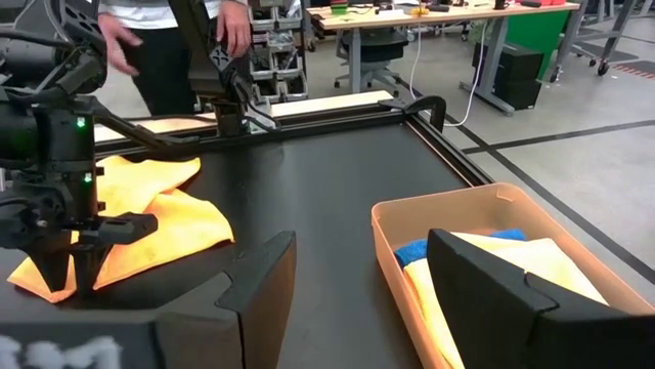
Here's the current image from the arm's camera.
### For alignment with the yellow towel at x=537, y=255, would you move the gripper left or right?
right

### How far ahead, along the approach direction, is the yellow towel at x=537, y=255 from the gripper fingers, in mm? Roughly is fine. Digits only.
180

